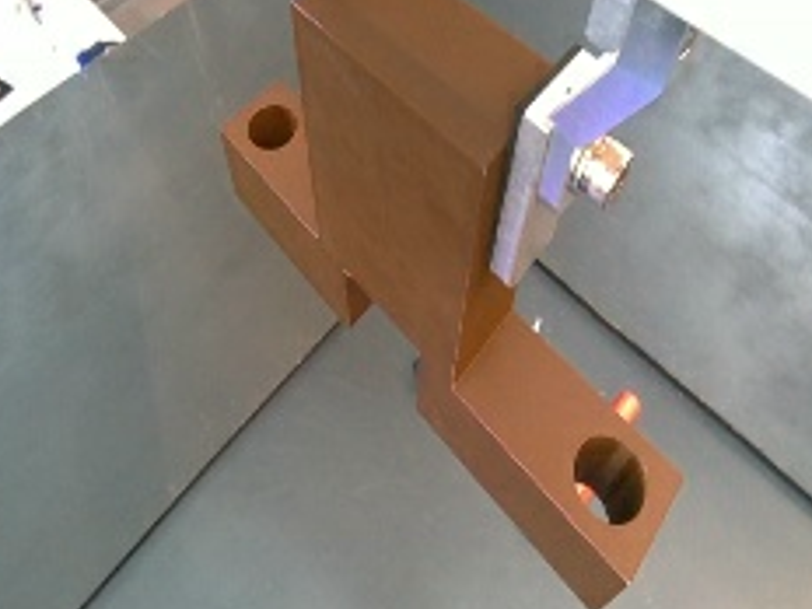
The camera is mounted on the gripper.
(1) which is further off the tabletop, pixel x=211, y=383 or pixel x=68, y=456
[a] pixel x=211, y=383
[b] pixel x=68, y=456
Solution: b
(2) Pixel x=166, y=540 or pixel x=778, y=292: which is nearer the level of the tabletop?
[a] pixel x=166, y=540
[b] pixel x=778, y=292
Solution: a
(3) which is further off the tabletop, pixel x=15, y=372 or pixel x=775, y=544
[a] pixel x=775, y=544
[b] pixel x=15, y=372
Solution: b
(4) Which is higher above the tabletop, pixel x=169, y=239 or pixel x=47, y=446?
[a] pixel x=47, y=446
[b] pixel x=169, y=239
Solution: b
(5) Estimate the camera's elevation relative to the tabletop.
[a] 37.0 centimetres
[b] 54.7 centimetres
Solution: a
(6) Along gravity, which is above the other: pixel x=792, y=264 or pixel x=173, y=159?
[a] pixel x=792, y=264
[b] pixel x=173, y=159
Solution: b
